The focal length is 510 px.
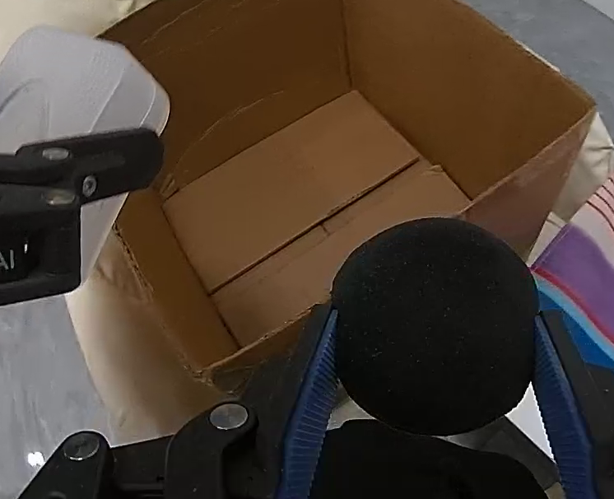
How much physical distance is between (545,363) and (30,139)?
161 mm

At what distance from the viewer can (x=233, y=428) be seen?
0.08m

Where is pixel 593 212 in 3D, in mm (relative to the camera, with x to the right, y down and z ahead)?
(252, -30, 396)

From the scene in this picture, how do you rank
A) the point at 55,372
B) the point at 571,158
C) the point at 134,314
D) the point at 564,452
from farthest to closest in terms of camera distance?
1. the point at 55,372
2. the point at 134,314
3. the point at 571,158
4. the point at 564,452

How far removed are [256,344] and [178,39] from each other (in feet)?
1.01

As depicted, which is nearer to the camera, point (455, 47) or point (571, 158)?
point (571, 158)

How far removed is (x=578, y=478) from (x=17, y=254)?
0.10 m

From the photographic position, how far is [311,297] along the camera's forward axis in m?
0.47

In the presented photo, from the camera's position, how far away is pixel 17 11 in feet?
1.38

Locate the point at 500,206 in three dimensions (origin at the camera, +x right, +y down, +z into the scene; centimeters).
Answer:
(10.8, -2.4, 26.9)

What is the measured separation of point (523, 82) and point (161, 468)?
1.054ft

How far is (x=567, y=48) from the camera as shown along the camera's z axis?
1.10 m

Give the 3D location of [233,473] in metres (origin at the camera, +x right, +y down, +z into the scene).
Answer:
(-0.013, 0.035, 0.073)

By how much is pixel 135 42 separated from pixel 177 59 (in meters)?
0.05

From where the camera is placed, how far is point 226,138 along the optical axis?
54.0cm

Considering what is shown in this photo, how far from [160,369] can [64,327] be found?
0.77 metres

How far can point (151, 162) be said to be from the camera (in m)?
0.15

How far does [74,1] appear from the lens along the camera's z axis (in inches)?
17.76

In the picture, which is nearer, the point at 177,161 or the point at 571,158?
the point at 571,158

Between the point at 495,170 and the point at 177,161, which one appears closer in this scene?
the point at 495,170

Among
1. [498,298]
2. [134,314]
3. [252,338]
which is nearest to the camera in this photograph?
[498,298]

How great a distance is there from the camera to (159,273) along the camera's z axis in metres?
0.31

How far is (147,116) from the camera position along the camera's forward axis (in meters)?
0.15
